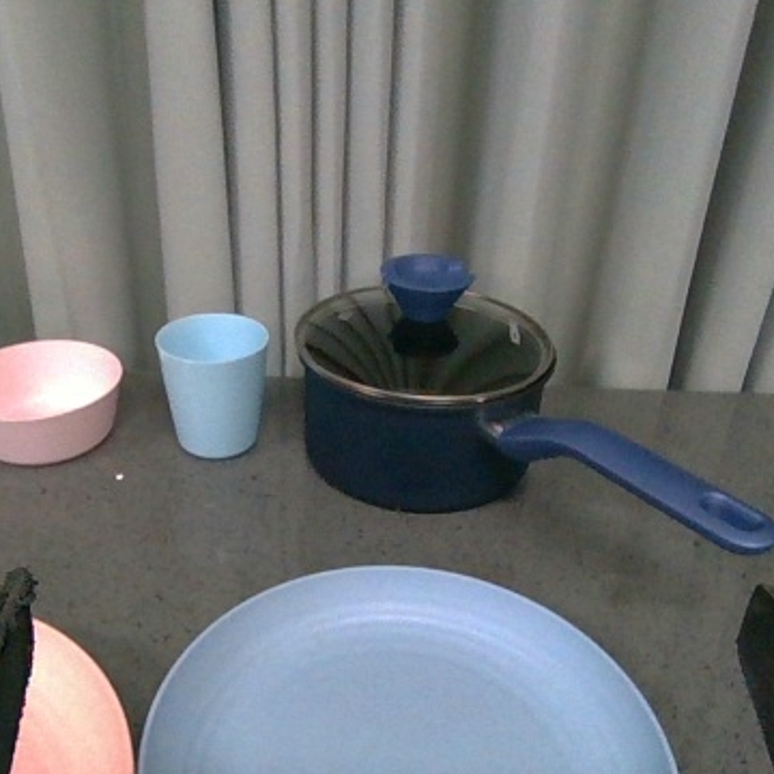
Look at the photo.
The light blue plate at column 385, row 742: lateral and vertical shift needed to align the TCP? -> Aligning the claw with the light blue plate in the gripper frame takes 2.7 cm right and 25.1 cm down.
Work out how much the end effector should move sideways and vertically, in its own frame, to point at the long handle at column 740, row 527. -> In the end effector's frame, pointing the fingers straight at the long handle at column 740, row 527 calls for a shift of 18.1 cm right and 15.8 cm down.
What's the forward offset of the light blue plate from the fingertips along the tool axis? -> Measured along the approach axis, the fingertips are short of the light blue plate by 18.6 cm.
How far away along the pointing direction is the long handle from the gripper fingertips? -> Projected onto the approach axis, the distance from the fingertips to the long handle comes to 22.4 cm.
